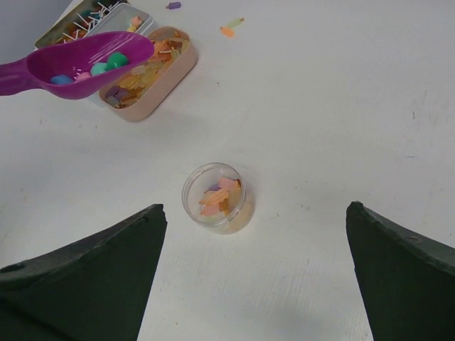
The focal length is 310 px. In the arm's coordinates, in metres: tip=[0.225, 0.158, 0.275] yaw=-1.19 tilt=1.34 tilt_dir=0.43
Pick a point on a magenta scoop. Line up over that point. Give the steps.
Magenta scoop: at (69, 58)
Where the gripper would land: (298, 277)
Offset right in the image ≈ -0.210 m
Offset up in the image ≈ 0.200 m
Image right, in the arm's axes = (cos(yaw), sin(yaw)) = (cos(-1.19), sin(-1.19)) = (0.372, -0.928)
Image up, in the arm's axes = (-sin(yaw), cos(yaw)) = (0.928, 0.372)
Move = offset right × image right + offset up × image up = -0.210 × (0.372, -0.928) + 0.200 × (0.928, 0.372) = (0.107, 0.269) m
New position = tip + move = (0.225, 0.158) + (0.107, 0.269) = (0.332, 0.427) m
Distance to move = √(0.107² + 0.269²) = 0.289 m
Lined up to begin with (within 0.02 m)? 0.289 ≥ 0.02, so no
